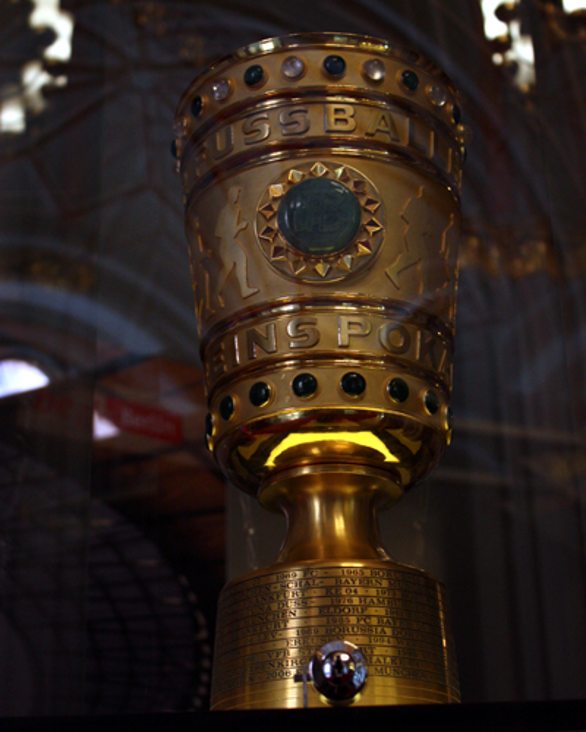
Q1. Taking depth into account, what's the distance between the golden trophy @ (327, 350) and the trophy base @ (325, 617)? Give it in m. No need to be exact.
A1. About 0.20 metres

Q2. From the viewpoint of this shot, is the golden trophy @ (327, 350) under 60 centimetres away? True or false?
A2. False

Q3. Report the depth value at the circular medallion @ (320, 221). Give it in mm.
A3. About 1157 millimetres

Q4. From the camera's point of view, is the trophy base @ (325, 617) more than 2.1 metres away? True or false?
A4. False

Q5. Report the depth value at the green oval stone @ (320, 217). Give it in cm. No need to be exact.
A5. About 116 centimetres

